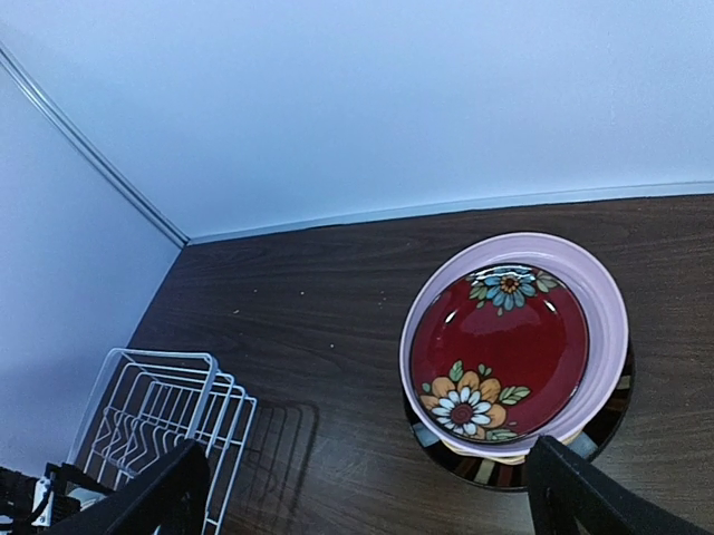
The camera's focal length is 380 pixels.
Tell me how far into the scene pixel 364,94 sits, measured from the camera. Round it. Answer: Approx. 17 in.
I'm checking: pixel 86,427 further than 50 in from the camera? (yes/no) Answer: No.
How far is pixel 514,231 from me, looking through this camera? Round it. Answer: Approx. 18 in.
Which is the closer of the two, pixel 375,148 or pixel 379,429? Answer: Pixel 379,429.
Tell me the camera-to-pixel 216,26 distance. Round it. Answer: Approx. 16 in.
